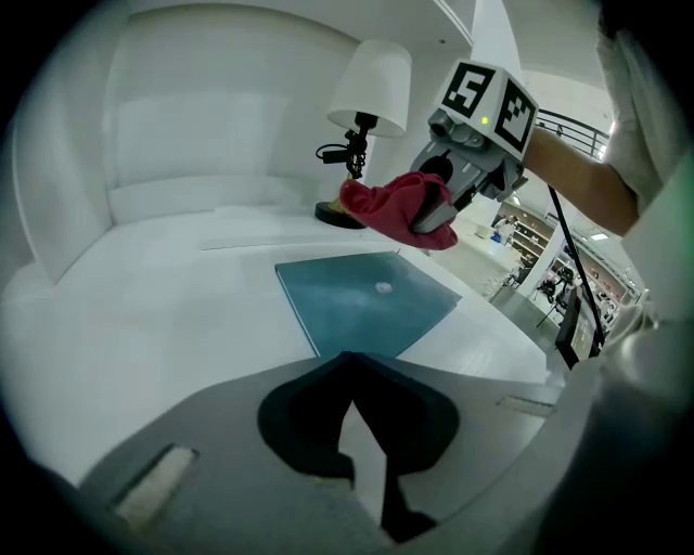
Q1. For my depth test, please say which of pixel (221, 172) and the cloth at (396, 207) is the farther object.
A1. pixel (221, 172)

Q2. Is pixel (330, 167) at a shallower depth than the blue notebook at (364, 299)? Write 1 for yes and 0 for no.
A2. 0

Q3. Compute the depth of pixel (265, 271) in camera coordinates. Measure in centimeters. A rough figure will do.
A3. about 18 centimetres

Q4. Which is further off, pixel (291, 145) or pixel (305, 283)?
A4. pixel (291, 145)

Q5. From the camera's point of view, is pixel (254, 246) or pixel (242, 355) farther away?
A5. pixel (254, 246)

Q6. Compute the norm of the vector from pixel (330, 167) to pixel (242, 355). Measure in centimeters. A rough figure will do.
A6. about 46 centimetres

